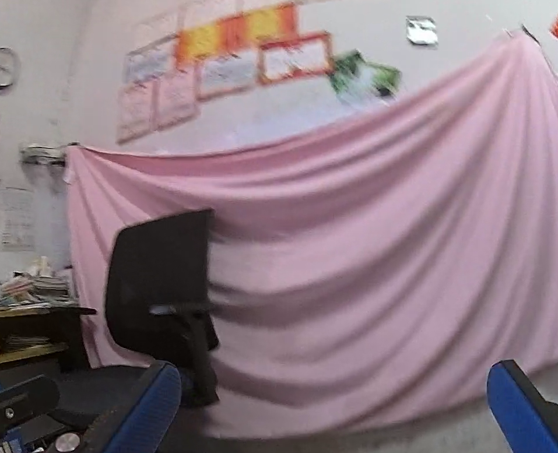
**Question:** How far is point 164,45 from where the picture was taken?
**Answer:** I'd estimate 139.2 centimeters.

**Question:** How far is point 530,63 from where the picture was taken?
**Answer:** I'd estimate 91.3 centimeters.

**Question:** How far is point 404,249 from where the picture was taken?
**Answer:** I'd estimate 96.7 centimeters.

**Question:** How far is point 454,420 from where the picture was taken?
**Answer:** I'd estimate 89.1 centimeters.

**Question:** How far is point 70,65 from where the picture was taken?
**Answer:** I'd estimate 154.7 centimeters.

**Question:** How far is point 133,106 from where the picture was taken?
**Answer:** I'd estimate 138.1 centimeters.

